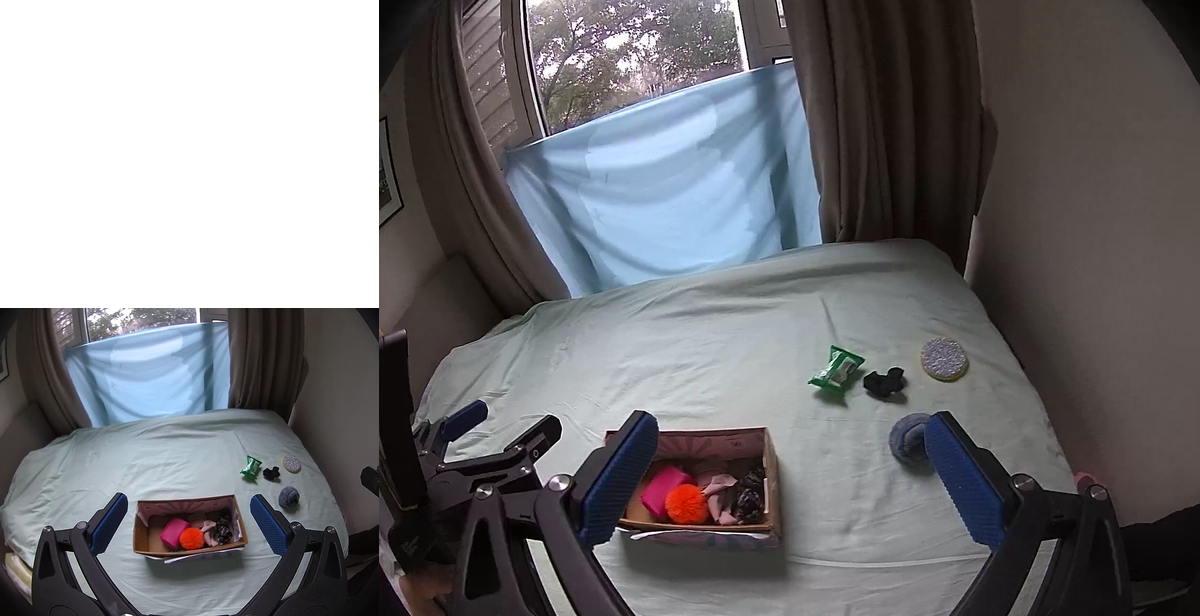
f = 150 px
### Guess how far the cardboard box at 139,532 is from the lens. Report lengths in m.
around 0.361 metres

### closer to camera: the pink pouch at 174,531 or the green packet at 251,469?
the pink pouch

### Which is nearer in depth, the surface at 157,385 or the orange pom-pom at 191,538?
the orange pom-pom at 191,538

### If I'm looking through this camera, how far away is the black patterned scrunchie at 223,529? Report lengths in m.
around 0.386 metres

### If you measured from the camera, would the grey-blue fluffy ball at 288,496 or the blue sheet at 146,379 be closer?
the grey-blue fluffy ball

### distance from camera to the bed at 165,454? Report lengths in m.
around 0.676 metres

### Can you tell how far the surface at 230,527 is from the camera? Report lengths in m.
around 0.419 metres

